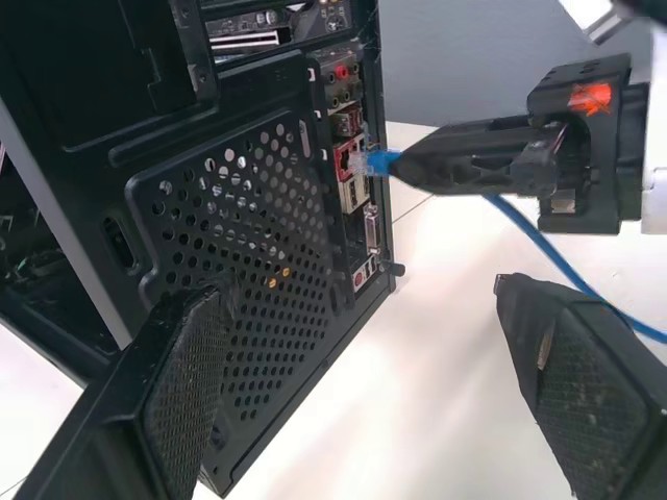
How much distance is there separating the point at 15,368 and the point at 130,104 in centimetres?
29.9

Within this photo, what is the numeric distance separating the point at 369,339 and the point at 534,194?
6.88 inches

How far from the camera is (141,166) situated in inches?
5.24

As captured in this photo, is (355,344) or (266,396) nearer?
(266,396)

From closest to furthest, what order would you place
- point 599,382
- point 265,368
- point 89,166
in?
point 599,382
point 89,166
point 265,368

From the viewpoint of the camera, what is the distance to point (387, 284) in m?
0.315

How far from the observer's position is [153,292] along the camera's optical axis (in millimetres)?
146

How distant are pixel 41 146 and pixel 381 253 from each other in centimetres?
21.9

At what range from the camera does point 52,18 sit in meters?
0.105

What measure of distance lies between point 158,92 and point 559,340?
0.133m

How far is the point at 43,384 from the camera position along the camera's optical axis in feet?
0.974

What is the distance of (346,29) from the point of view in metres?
0.207

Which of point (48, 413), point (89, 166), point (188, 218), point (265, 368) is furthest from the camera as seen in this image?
point (48, 413)

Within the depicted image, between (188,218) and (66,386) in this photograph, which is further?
(66,386)

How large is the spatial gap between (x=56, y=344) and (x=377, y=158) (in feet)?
0.933

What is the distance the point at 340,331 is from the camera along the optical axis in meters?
0.269

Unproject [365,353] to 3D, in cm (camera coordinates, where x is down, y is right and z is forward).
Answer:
(6.7, 2.2, 27.5)

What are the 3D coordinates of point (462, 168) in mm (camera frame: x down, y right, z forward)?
(-35, 54, 169)

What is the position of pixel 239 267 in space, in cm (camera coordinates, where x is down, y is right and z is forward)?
(0.6, -4.1, 17.9)

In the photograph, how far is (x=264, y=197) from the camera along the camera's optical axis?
183 mm

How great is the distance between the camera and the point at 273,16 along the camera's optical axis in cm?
20.1

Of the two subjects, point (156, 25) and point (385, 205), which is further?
point (385, 205)
